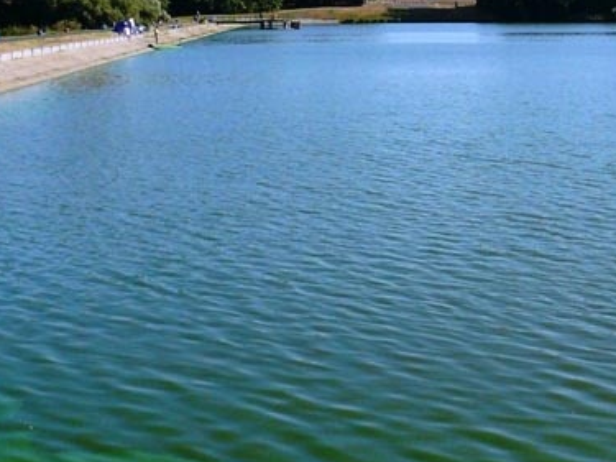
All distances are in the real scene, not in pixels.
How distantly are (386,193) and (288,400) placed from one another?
11.4 meters

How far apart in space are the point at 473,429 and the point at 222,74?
5524 cm

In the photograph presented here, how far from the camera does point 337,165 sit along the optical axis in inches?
1023

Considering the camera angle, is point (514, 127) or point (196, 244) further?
point (514, 127)

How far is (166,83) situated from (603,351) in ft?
158

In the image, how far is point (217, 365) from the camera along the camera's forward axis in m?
11.6

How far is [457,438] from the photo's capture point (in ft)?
31.4

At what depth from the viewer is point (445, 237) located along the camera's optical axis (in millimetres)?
17336

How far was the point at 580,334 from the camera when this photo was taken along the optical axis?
1223 cm

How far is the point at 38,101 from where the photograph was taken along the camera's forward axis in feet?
159

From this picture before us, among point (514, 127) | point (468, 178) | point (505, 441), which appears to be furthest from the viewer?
point (514, 127)

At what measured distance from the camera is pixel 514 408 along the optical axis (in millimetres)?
10146

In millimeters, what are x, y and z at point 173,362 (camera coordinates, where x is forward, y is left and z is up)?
(11811, 1258, -1236)

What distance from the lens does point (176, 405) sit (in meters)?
10.6

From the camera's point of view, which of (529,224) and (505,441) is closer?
(505,441)

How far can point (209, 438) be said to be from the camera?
32.1ft

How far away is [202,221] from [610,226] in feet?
21.0

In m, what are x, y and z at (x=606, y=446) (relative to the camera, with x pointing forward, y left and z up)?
(9.23, -2.29, -1.65)

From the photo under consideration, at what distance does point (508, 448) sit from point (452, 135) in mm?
22703

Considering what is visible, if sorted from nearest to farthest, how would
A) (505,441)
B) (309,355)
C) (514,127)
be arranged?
(505,441) < (309,355) < (514,127)

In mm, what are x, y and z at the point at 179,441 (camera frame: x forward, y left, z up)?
(9761, 983, -1632)

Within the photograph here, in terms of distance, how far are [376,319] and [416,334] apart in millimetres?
704

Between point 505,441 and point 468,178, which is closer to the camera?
point 505,441
